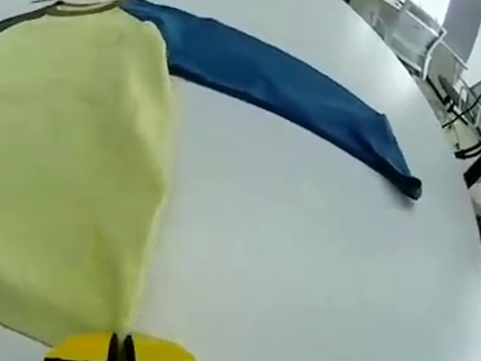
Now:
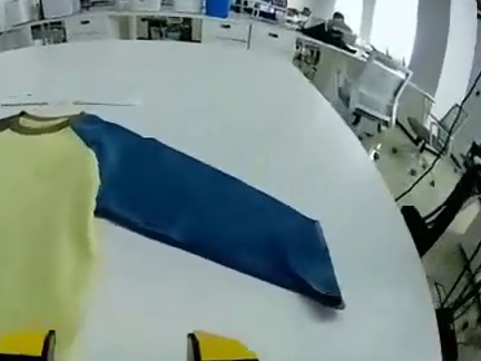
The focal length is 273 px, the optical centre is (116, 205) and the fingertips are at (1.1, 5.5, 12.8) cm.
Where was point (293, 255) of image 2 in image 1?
[369, 135]
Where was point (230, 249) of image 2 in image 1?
[310, 116]
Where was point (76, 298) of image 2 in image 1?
[158, 157]
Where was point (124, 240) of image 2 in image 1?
[200, 96]
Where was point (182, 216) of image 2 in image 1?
[260, 81]
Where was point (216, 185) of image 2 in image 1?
[285, 63]
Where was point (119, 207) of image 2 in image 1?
[192, 68]
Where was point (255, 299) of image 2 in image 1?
[343, 172]
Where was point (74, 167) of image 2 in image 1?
[135, 35]
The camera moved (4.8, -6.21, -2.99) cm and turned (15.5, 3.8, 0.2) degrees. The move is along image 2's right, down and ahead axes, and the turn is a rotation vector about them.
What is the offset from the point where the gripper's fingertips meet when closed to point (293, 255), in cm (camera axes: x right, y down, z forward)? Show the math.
Same point in image 1: (369, 135)
Lens distortion: too large to triangulate
Estimated depth ≈ 21.3 cm
Right of the camera ≈ 16.4 cm
Down from the camera ≈ 4.6 cm
Offset = (right, down, depth) - fingertips = (16.4, 4.6, 21.3) - (1.1, 5.5, 12.8) = (15.3, -0.9, 8.5) cm
Between the fingers? no
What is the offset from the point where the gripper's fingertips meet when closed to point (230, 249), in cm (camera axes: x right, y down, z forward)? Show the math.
Same point in image 1: (310, 116)
Lens distortion: too large to triangulate
Estimated depth ≈ 22.8 cm
Right of the camera ≈ 10.2 cm
Down from the camera ≈ 3.9 cm
Offset = (right, down, depth) - fingertips = (10.2, 3.9, 22.8) - (1.1, 5.5, 12.8) = (9.1, -1.6, 10.0) cm
Between the fingers? no
